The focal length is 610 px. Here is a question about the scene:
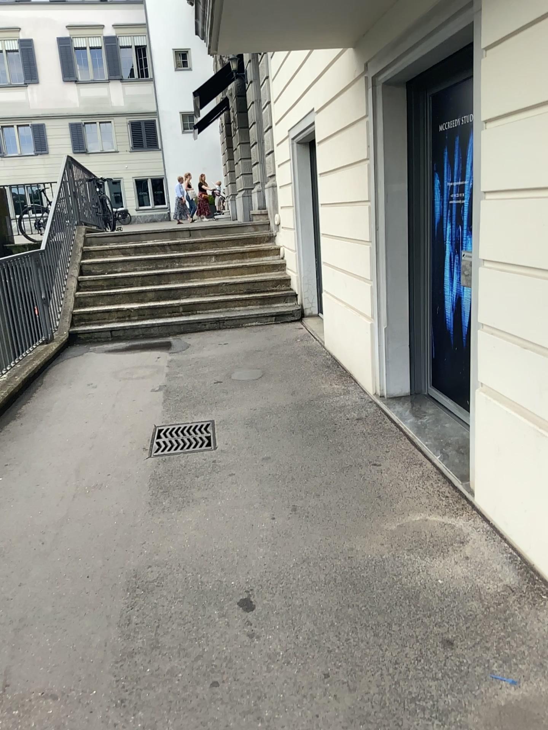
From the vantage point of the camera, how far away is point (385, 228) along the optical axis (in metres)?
4.14

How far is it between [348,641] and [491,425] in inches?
43.9

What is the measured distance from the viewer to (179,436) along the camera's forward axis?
13.0ft

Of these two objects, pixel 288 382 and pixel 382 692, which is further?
pixel 288 382

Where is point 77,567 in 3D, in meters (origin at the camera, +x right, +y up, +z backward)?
(-0.83, -0.89, -2.57)

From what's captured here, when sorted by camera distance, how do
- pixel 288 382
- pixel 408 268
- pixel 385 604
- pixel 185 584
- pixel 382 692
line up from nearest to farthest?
pixel 382 692, pixel 385 604, pixel 185 584, pixel 408 268, pixel 288 382

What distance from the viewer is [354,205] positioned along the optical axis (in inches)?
177

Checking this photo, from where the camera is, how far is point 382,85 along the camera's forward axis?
388 centimetres

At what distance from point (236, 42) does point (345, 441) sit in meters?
2.66

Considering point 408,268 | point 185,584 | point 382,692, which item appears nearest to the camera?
point 382,692

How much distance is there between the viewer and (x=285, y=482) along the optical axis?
323 cm

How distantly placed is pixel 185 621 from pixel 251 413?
223 cm

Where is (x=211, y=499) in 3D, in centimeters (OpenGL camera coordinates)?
(-31, -73, -310)

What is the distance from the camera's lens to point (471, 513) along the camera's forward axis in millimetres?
2729

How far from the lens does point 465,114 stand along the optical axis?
3326 mm

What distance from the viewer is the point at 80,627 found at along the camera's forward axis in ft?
7.17

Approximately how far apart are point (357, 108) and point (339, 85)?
0.50 m

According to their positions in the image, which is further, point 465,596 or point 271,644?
point 465,596

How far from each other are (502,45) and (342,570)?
2.06 meters

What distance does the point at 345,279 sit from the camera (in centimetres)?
490

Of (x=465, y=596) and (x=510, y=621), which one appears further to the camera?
(x=465, y=596)

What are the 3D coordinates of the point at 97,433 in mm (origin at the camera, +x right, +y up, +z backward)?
(-1203, -524, -4156)

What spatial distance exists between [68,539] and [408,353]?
2597 mm
